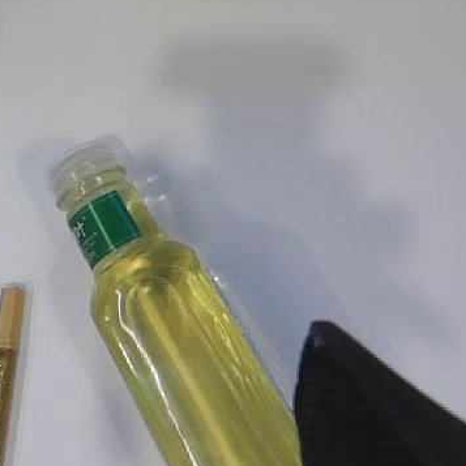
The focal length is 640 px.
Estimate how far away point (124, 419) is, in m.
0.335
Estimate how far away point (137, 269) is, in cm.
29.5
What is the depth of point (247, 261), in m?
0.343
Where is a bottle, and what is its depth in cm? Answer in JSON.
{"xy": [222, 427], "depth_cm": 27.8}
